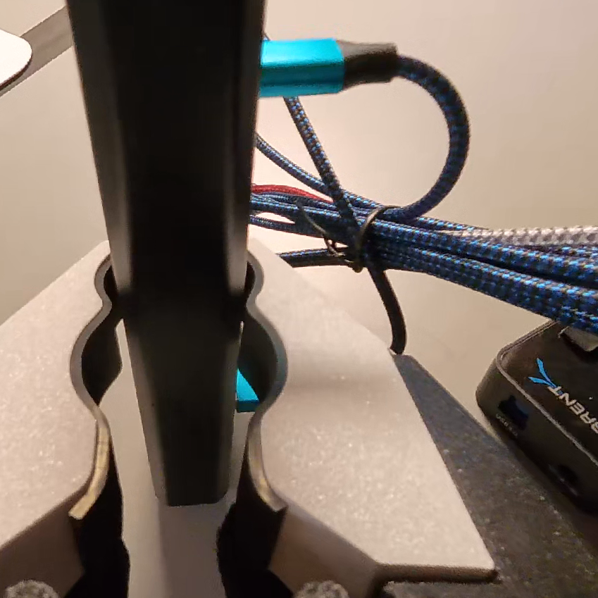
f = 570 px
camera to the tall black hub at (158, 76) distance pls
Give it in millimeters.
68mm
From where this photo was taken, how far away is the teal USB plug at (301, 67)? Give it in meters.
0.09m
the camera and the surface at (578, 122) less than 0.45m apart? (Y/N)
Y
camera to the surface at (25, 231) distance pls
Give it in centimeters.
26cm
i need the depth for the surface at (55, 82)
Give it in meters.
0.33m
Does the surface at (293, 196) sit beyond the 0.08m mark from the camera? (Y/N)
Y
